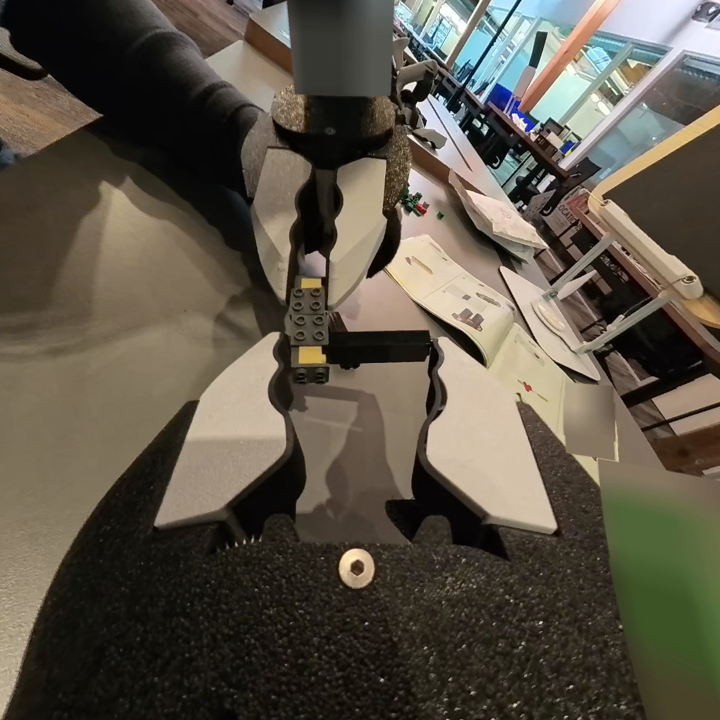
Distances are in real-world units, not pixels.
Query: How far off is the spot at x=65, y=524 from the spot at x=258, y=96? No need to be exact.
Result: 54cm
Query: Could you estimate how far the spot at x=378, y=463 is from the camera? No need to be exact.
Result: 20cm
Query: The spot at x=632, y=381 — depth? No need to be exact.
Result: 308cm
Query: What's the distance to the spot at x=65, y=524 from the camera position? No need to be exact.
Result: 11cm
